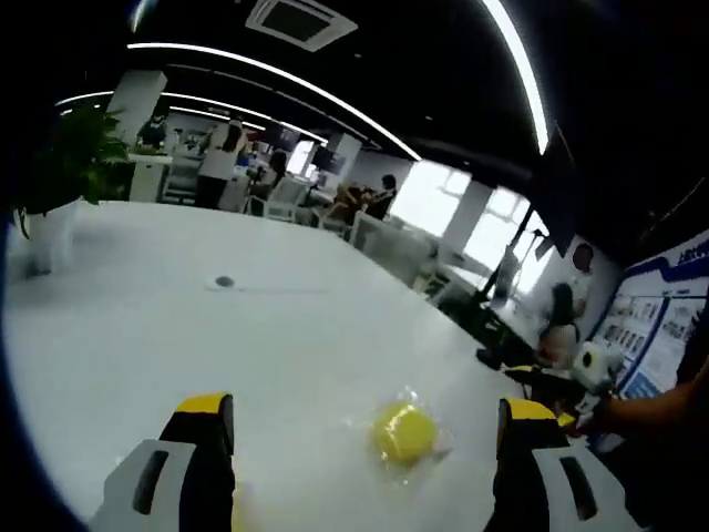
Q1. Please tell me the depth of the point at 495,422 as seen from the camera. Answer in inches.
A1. 14.6 inches.

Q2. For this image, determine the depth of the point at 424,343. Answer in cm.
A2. 56.8 centimeters.

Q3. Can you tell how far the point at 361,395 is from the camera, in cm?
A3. 32.6 centimeters.

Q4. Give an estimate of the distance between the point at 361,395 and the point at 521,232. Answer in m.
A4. 0.928 meters.

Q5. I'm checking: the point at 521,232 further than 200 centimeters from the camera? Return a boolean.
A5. False

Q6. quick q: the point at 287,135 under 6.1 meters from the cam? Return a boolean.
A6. True

